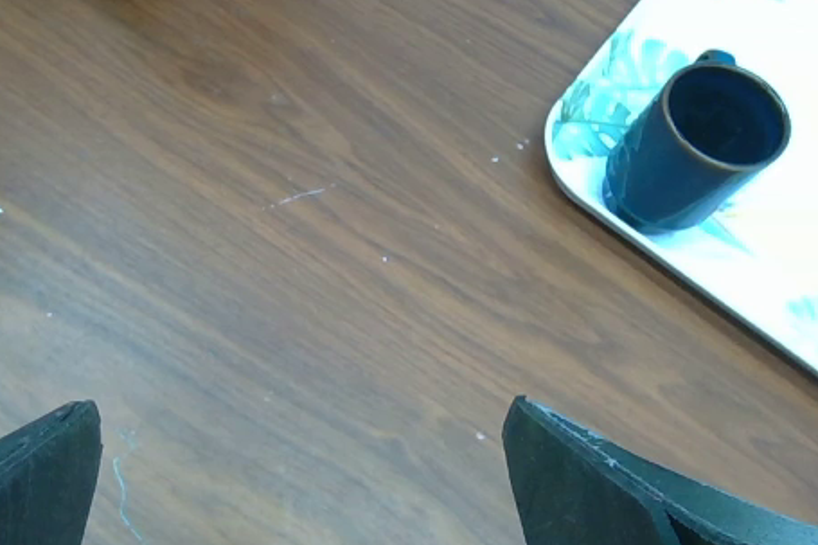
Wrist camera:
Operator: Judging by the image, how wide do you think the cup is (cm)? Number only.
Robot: 5.9
